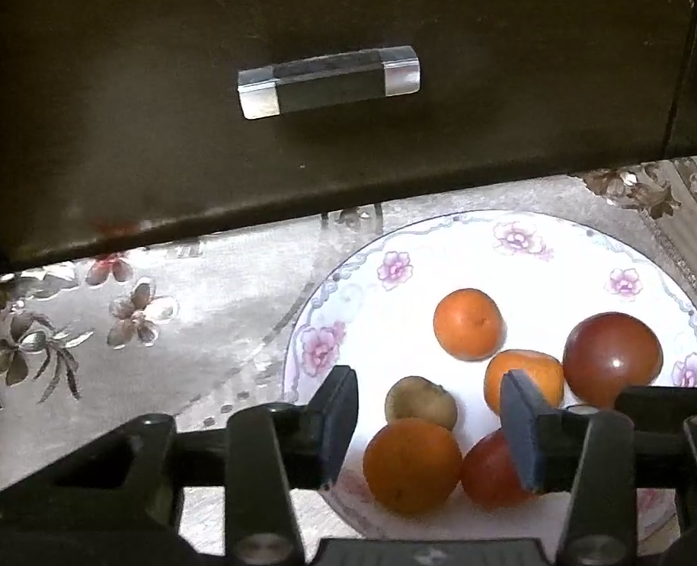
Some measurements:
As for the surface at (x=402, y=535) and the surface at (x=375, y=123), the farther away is the surface at (x=375, y=123).
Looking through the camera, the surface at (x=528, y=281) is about 0.268 m away.
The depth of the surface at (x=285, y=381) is 0.222 m.
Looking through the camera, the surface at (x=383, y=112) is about 0.295 m away.
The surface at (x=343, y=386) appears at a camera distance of 0.137 m.
